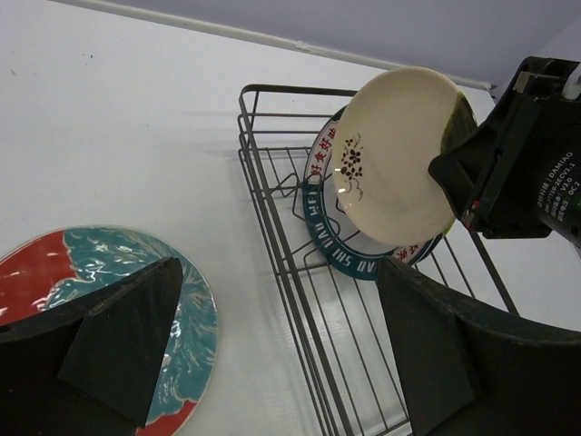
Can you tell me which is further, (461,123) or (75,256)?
(75,256)

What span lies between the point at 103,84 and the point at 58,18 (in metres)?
0.118

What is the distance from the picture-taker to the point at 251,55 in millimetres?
574

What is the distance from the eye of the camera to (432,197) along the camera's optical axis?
1.041ft

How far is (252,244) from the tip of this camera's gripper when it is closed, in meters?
0.278

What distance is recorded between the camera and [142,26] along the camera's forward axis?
510 mm

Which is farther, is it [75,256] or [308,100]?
[308,100]

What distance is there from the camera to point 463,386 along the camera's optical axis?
0.252 ft

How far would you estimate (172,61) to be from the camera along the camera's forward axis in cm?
50.3

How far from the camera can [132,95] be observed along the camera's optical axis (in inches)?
17.76

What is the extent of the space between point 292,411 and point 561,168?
317mm

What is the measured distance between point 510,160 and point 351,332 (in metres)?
0.286

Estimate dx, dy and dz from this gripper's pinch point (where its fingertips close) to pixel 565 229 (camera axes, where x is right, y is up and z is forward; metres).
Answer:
(0.134, 0.013, 0.016)

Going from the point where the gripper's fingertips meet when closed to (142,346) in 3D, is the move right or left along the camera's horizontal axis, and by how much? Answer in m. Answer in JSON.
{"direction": "left", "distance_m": 0.042}

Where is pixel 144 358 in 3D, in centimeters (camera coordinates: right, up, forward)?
(-4.8, -4.3, 11.3)

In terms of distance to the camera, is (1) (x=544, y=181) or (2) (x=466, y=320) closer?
(2) (x=466, y=320)

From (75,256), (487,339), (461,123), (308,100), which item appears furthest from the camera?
(308,100)

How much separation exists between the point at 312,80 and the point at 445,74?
0.394 meters

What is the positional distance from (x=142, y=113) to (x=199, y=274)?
0.229m

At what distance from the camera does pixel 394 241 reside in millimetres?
337

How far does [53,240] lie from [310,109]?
40.3 centimetres

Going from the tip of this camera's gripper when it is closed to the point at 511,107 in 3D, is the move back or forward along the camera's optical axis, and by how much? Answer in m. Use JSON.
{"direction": "forward", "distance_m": 0.035}

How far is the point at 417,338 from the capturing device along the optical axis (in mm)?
106

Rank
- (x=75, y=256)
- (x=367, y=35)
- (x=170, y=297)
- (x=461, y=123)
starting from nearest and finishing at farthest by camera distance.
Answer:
1. (x=170, y=297)
2. (x=461, y=123)
3. (x=75, y=256)
4. (x=367, y=35)

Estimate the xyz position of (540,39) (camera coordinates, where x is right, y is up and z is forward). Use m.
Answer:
(0.544, 0.404, 0.773)

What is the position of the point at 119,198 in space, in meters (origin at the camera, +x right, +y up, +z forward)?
(-0.190, 0.027, 0.386)

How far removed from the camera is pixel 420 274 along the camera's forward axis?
0.118 metres
